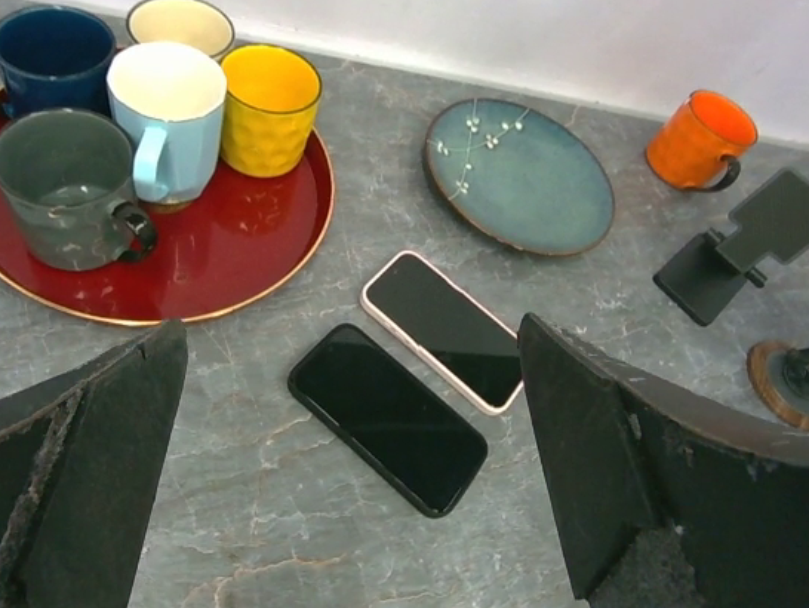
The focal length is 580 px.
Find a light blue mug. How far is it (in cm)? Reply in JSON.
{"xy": [165, 85], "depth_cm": 41.3}
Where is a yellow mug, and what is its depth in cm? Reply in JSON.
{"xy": [273, 85], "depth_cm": 51.8}
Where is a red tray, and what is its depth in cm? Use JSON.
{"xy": [230, 248], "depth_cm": 48.2}
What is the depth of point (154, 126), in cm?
39.8
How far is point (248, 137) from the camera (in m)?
0.485
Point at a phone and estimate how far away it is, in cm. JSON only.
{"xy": [428, 453], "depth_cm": 42.2}
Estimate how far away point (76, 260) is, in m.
0.417
